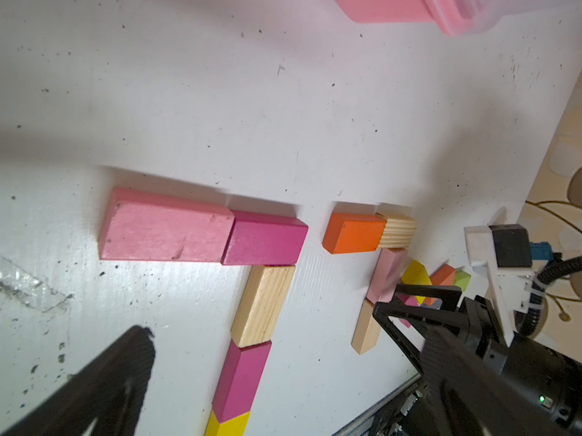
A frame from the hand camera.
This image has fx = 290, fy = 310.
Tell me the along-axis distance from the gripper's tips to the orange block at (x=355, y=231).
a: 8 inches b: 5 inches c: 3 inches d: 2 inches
b
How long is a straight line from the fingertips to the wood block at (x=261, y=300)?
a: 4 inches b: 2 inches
a
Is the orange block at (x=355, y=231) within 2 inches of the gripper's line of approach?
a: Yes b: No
b
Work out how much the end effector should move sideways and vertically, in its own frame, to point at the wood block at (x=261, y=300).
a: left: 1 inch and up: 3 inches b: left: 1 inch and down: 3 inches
b
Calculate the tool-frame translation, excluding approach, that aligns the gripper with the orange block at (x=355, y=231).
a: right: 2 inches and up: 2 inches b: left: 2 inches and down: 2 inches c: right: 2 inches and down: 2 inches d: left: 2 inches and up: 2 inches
c
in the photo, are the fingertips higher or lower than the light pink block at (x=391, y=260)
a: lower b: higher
a
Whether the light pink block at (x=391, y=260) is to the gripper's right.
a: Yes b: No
a
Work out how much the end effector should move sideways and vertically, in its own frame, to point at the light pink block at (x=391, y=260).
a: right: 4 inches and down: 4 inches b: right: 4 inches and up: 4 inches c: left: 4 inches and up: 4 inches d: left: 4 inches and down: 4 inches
a
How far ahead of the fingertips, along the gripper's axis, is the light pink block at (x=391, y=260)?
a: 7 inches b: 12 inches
a
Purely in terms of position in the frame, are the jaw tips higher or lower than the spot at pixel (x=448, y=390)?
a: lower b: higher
b
